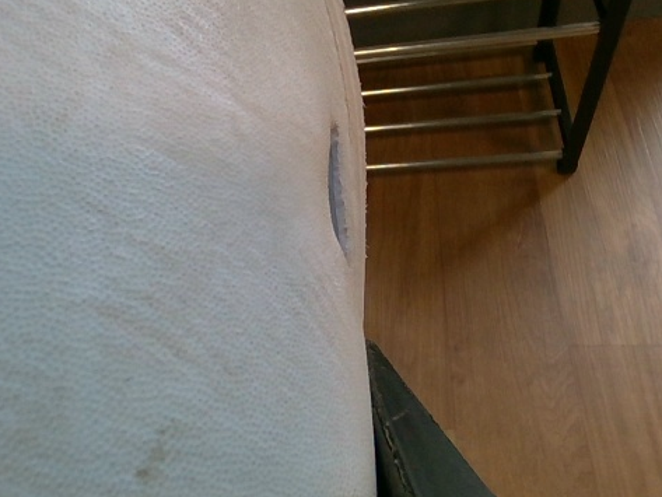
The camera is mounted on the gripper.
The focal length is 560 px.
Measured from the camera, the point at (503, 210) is 23.7 in away.
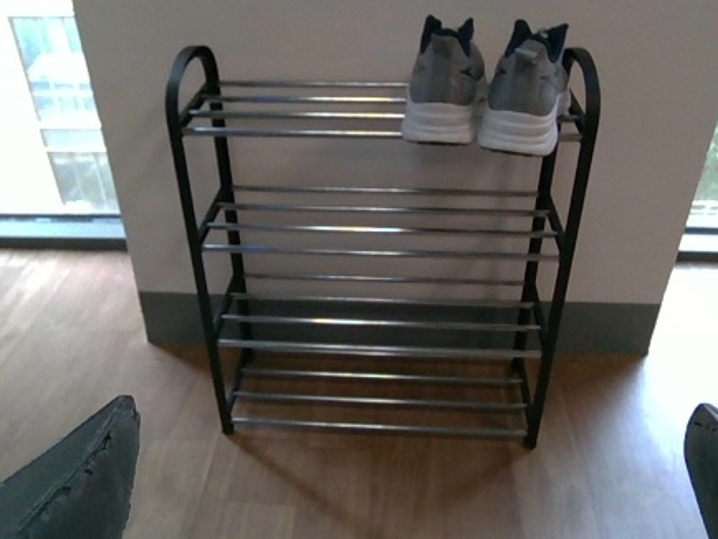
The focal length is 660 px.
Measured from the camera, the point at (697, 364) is 44.7 in away.
